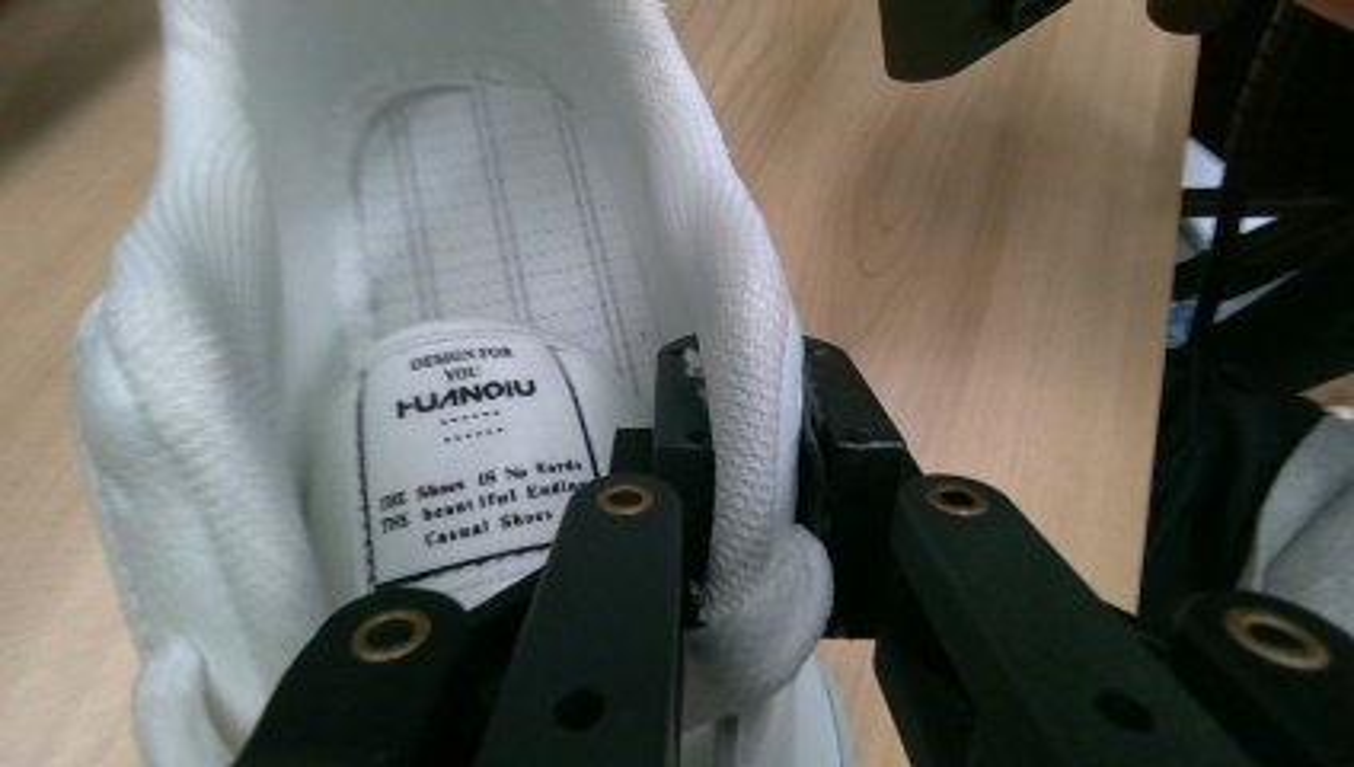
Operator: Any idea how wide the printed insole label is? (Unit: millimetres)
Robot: 36 mm
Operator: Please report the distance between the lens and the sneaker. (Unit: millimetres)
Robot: 144 mm
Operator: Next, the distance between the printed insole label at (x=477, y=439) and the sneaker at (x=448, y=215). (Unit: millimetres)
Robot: 58 mm
